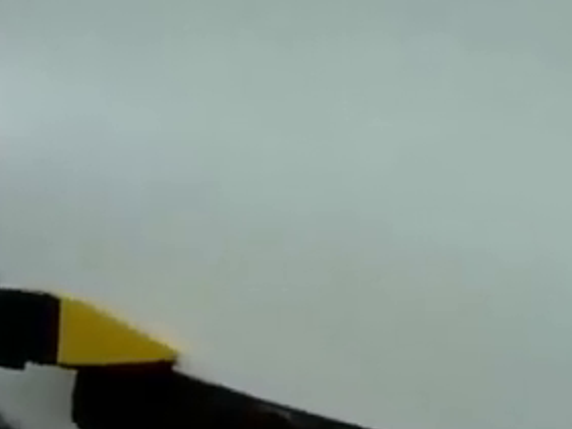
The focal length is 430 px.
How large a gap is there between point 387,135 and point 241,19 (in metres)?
0.09

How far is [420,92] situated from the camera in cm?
14.6

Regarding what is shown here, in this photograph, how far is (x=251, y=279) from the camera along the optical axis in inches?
5.81

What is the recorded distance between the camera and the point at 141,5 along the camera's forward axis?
0.22 m

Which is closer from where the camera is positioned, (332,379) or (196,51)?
(332,379)

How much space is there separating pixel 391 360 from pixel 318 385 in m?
0.03

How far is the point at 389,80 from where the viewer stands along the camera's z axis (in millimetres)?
151

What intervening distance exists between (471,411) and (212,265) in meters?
0.10

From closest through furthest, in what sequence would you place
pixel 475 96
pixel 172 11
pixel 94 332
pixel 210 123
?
pixel 94 332, pixel 475 96, pixel 210 123, pixel 172 11

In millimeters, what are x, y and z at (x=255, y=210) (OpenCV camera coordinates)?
(-11, -1, 155)

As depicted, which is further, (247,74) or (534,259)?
(247,74)

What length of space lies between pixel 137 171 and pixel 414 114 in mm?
117

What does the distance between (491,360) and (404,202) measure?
0.188 ft

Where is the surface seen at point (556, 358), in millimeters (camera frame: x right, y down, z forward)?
(83, 40, 106)

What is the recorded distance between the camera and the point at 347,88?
0.16 metres

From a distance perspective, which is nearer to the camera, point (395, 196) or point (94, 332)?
point (94, 332)

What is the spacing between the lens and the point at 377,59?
6.12 inches

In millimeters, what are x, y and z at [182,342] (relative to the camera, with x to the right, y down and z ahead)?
(-38, 47, 150)

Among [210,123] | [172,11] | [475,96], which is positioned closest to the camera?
[475,96]

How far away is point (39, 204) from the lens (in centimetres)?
20.2

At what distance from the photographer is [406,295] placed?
0.420ft

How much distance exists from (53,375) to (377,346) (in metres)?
0.14

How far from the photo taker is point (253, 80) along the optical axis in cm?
17.3
